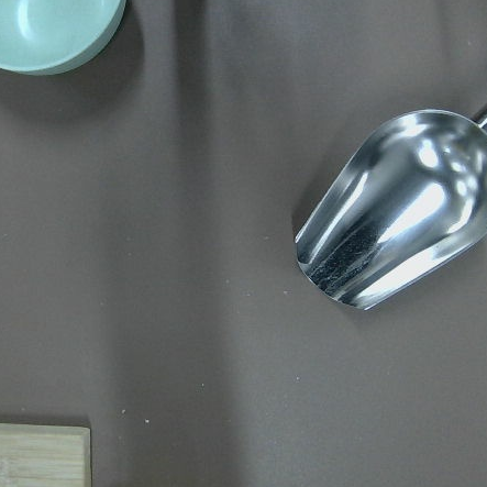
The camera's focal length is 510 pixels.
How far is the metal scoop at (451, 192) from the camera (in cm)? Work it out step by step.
Real size ≈ 9.4 cm
Edges: (403, 115), (480, 238)
Apparent size = √((480 - 403)² + (238 - 115)²) = 145 px
Distance = focal length × real size / apparent size = 510 × 9.4 / 145 = 33.1 cm
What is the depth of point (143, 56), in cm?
39.6
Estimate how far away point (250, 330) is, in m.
0.378
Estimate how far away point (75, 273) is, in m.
0.395
